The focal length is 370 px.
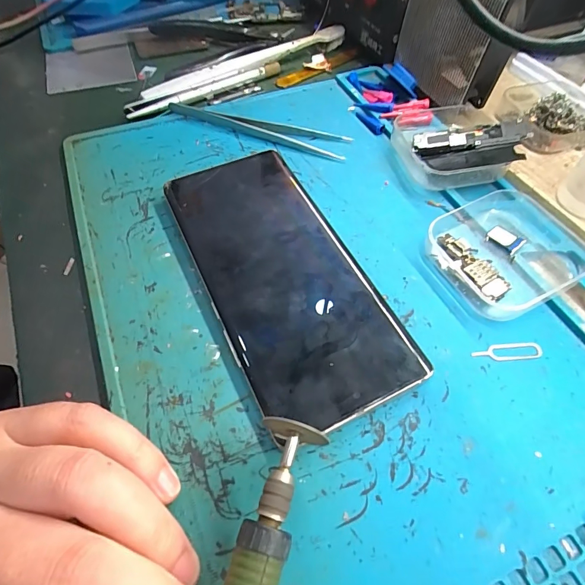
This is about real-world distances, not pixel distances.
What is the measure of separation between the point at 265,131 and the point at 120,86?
0.436 ft

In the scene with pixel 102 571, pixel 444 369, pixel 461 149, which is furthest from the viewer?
pixel 461 149

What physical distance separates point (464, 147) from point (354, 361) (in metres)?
0.159

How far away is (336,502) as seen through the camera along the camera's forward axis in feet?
0.458

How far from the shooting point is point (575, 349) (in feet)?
0.573

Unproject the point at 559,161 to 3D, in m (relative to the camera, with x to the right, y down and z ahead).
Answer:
(0.184, -0.090, 0.257)

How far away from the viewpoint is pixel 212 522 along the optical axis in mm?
135

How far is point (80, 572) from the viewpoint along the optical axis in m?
0.098

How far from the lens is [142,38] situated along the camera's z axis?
1.077 feet

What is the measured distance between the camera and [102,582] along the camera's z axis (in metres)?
0.099

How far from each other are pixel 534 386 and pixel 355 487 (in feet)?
0.302

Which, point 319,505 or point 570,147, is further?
point 570,147

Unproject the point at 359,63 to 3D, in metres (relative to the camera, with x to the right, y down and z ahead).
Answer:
(0.056, -0.193, 0.315)

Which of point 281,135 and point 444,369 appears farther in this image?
point 281,135

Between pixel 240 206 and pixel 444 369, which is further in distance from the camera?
pixel 240 206

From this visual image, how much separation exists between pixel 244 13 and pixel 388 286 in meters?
0.323

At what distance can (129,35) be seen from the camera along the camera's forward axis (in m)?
0.329

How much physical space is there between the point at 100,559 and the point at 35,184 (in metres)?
0.221

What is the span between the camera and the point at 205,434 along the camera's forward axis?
5.98 inches

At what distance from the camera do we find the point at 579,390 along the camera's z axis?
16.5 cm

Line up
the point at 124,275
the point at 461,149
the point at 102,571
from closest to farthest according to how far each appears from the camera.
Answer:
the point at 102,571, the point at 124,275, the point at 461,149

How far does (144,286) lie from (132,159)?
4.12 inches

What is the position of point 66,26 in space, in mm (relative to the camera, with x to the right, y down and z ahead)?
(-202, -238, 335)
